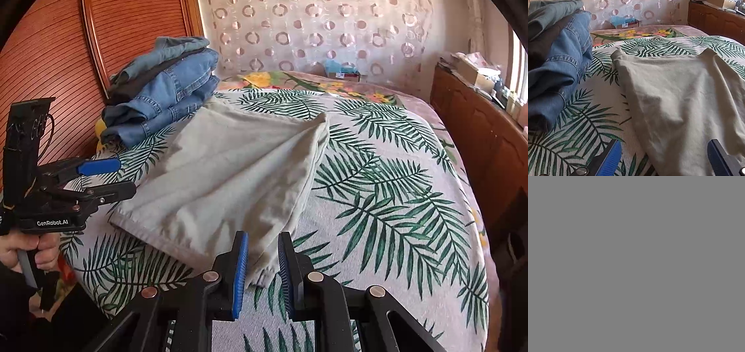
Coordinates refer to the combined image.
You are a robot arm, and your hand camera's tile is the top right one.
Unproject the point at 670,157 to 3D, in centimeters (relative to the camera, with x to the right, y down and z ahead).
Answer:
(3.3, 6.9, 13.4)

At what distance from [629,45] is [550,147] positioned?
12.62 inches

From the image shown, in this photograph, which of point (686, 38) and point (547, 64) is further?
point (686, 38)

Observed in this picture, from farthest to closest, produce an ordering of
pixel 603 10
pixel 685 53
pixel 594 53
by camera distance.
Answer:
pixel 603 10 → pixel 594 53 → pixel 685 53

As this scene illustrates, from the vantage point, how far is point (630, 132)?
0.18m

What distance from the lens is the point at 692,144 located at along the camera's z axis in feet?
0.45

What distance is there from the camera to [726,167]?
0.214 feet

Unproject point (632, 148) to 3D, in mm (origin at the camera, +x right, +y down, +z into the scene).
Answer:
(-6, 69, 160)

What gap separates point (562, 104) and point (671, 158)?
16.7cm

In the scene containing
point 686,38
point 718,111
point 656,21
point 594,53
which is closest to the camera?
point 718,111

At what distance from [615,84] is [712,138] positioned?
180 millimetres

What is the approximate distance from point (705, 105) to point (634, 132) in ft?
0.33

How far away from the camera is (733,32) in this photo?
50.06 inches

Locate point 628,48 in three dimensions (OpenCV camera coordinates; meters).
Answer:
(-0.025, -0.107, 0.388)

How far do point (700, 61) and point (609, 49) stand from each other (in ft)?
0.77

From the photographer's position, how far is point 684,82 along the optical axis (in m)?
0.23

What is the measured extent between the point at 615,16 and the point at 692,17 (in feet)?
3.63

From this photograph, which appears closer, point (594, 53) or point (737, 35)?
point (594, 53)

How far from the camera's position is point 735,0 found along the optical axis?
51.52 inches

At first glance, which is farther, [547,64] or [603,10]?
[603,10]

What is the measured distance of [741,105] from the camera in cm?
17.8

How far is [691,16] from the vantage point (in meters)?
1.94

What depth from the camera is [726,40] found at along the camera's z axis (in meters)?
0.43
